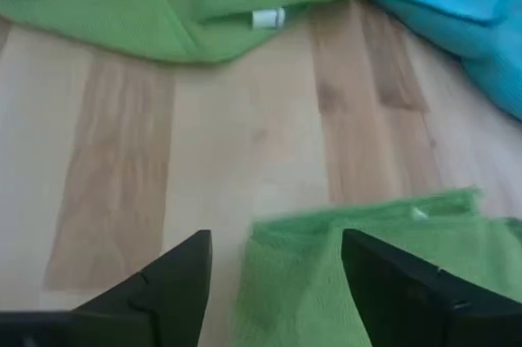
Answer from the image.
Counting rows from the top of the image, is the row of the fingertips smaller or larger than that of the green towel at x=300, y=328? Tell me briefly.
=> The row number is smaller for the fingertips.
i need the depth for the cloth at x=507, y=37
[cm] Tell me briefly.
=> Maybe 22.8 cm.
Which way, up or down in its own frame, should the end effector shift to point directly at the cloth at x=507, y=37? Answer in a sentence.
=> Move the gripper up.
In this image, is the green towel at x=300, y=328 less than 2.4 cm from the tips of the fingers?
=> no
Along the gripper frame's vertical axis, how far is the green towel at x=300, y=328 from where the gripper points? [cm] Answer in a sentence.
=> Go 5.6 cm down.
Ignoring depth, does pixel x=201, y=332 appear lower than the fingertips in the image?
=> Yes.
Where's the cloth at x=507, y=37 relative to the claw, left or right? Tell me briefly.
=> My answer: right.
